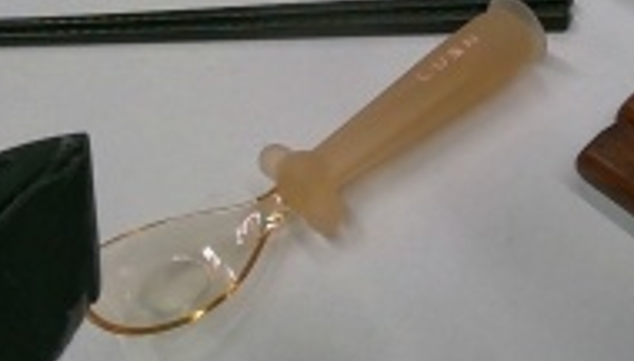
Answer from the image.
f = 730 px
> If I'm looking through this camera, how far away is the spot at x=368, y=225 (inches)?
Approximately 6.7 in
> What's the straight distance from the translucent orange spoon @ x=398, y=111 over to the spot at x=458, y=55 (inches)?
Approximately 0.8 in
